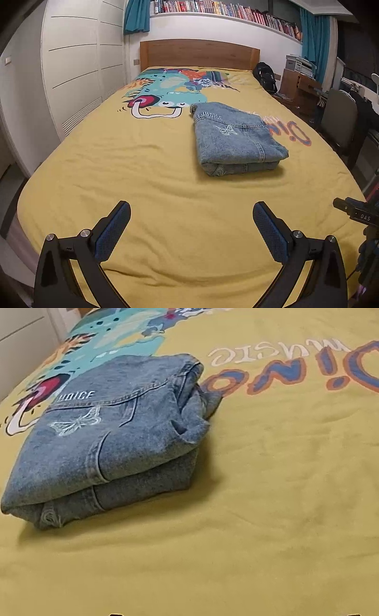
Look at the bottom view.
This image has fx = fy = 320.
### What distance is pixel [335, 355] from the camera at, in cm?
50.0

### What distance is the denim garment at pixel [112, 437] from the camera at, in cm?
30.4

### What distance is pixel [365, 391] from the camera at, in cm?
37.8

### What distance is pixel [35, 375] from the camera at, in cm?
113.2

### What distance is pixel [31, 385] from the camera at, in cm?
100.2

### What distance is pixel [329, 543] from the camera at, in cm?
22.2

